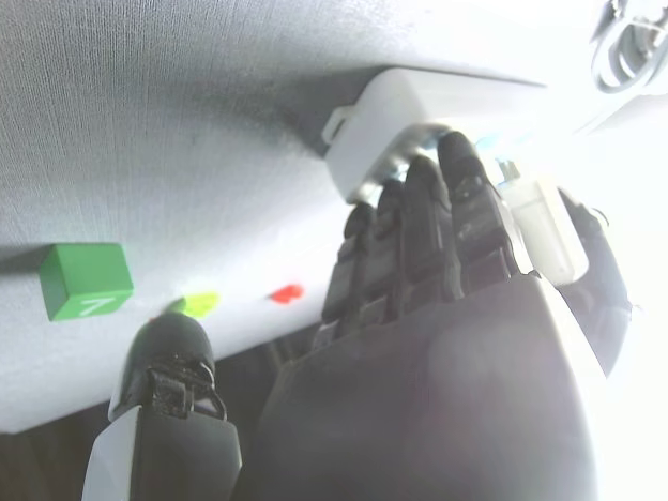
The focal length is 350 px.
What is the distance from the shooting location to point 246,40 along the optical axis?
13.4cm

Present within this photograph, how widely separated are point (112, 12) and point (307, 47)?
0.07 metres

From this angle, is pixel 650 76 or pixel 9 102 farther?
pixel 650 76

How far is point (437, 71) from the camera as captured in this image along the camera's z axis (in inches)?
7.91

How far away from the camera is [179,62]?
131mm

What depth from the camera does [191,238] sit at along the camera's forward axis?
0.26 m

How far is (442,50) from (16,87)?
17.9 centimetres

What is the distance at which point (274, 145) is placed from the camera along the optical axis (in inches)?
7.82

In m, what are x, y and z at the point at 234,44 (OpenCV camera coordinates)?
(-0.036, -0.075, 0.134)

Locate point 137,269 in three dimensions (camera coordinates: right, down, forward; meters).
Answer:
(-0.143, 0.014, 0.267)

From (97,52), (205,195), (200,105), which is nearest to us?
(97,52)

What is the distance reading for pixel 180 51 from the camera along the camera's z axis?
127mm

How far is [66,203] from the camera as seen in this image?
171 millimetres

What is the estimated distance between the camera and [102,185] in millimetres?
171

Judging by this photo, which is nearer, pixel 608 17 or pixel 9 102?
pixel 9 102

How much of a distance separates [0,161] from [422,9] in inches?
6.99

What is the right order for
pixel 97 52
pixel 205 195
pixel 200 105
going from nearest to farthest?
pixel 97 52 → pixel 200 105 → pixel 205 195

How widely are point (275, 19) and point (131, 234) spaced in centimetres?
15.4

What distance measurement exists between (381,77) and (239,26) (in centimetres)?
7.7

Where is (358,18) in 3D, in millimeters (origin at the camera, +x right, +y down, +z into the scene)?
(10, -94, 146)

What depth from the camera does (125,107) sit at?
0.453 feet
